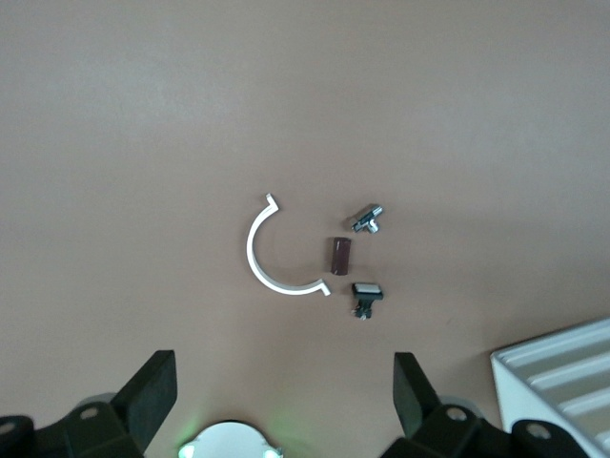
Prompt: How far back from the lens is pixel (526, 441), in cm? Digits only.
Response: 9.3

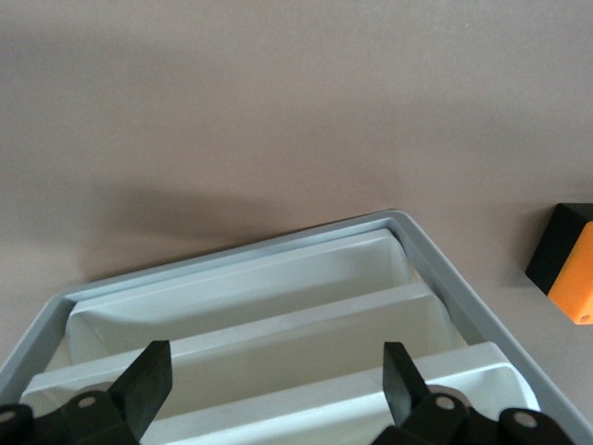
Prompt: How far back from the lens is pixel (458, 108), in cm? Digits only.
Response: 25.0

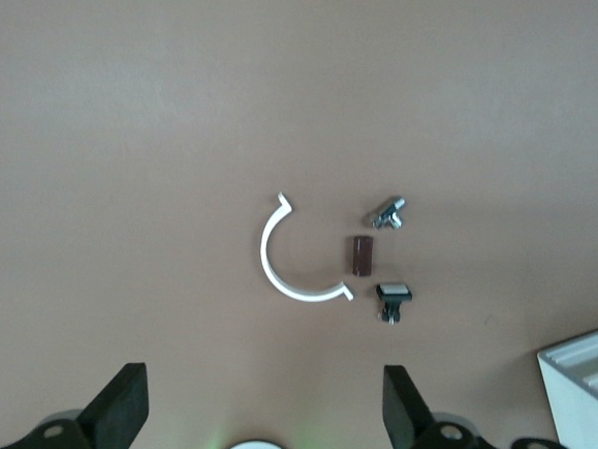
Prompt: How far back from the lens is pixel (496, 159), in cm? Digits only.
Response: 62.6

